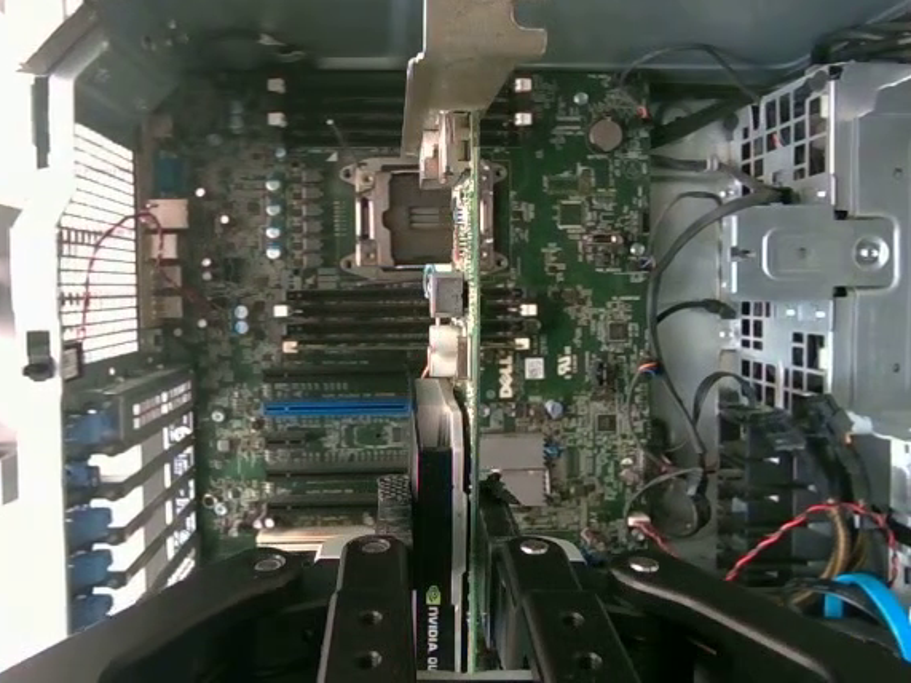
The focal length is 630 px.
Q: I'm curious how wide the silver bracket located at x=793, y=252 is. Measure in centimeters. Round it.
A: Close to 5 centimeters.
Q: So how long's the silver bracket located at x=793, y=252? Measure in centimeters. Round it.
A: 9 centimeters, roughly.
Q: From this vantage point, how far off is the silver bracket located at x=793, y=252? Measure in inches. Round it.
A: 13 inches from the camera.
